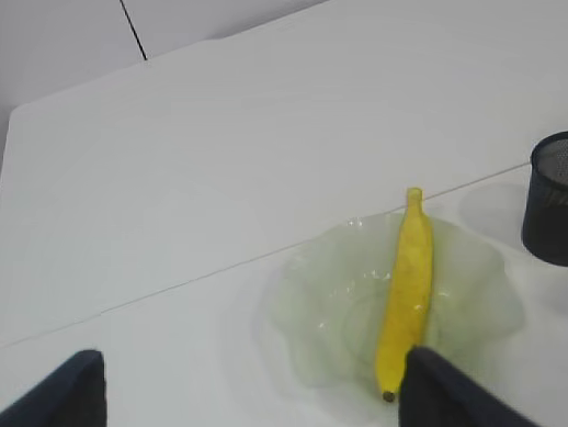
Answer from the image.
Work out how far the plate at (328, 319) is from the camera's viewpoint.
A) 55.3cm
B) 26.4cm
A

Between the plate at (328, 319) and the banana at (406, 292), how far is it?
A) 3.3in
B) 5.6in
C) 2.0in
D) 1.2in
A

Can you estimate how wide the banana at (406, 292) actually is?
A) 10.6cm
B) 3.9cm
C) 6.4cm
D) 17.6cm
B

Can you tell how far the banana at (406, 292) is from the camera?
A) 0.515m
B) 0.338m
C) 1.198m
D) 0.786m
A

